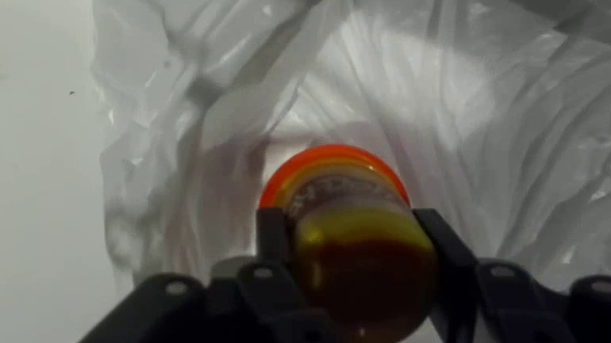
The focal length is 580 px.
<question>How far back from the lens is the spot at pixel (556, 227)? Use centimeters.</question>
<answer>21.4cm.</answer>
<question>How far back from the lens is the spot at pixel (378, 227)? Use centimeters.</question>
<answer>13.8cm.</answer>
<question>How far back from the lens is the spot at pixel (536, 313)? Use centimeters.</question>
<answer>11.0cm.</answer>
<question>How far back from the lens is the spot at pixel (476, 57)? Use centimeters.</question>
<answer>20.1cm.</answer>
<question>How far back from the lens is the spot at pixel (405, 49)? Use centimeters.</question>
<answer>19.9cm.</answer>
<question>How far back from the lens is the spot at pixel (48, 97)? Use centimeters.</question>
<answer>23.2cm.</answer>
